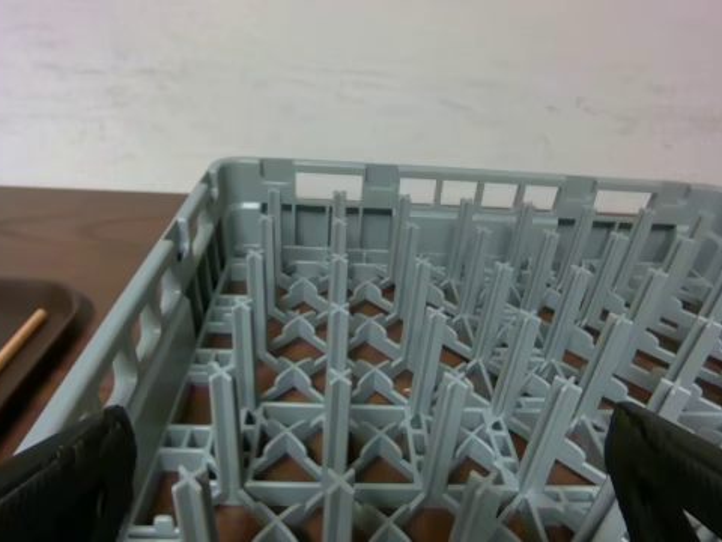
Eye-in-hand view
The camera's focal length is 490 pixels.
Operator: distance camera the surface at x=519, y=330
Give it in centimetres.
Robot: 27.9
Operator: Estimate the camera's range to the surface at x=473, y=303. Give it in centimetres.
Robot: 39.5
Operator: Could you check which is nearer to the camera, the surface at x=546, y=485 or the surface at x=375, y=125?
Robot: surface at x=546, y=485
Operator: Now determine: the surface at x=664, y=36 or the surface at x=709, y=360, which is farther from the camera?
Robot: surface at x=664, y=36
